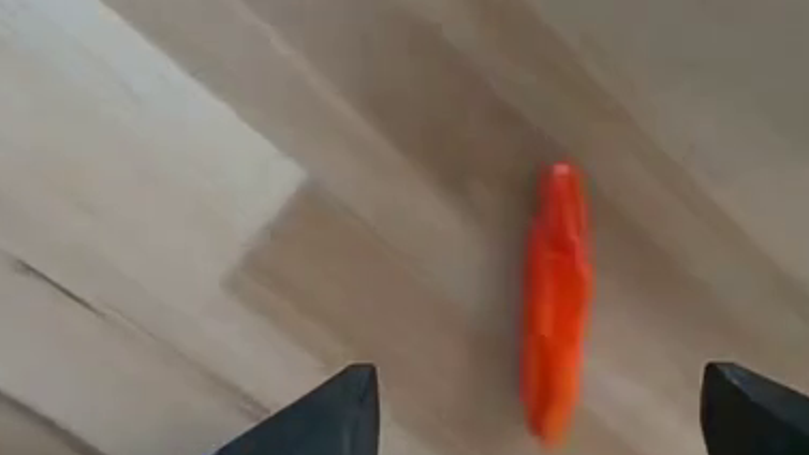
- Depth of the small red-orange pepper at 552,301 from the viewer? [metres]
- It's roughly 0.137 metres from the lens.
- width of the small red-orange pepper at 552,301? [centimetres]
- That'd be about 1.3 centimetres.
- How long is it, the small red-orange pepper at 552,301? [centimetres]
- I make the small red-orange pepper at 552,301 about 5.9 centimetres.
